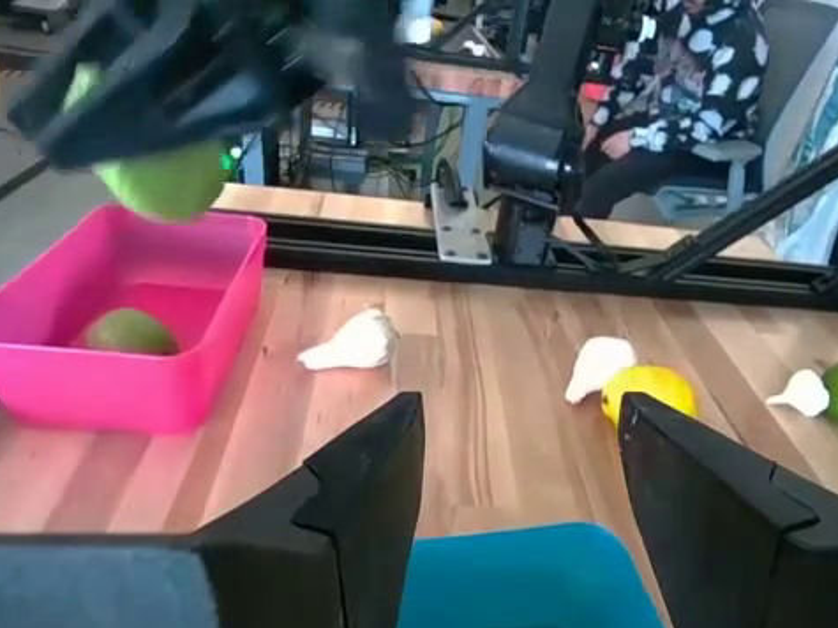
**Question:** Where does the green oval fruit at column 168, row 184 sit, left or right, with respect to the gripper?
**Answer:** Hmm, left.

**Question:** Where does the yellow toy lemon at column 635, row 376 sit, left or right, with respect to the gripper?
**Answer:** Hmm, right.

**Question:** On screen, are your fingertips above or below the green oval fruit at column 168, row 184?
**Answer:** The fingertips appear below the green oval fruit at column 168, row 184 in the 2D image.

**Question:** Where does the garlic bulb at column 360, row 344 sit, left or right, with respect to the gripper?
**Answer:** Hmm, left.

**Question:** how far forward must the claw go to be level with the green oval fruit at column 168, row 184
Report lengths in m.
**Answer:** Approximately 0.127 m.

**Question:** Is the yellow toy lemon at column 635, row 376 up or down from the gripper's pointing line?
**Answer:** Shift down.

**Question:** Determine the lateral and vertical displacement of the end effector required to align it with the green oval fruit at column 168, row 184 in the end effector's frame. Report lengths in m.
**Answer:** You'd move 0.129 m left and 0.031 m up.

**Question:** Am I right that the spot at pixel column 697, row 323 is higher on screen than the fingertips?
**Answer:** Yes.

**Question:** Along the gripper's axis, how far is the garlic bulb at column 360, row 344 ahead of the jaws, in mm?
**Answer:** Approx. 283 mm.

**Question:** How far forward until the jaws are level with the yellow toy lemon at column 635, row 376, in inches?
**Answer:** Approximately 10.5 in.

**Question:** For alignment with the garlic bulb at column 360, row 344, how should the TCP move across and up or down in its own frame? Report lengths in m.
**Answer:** It's 0.094 m left and 0.100 m down in the gripper's frame.

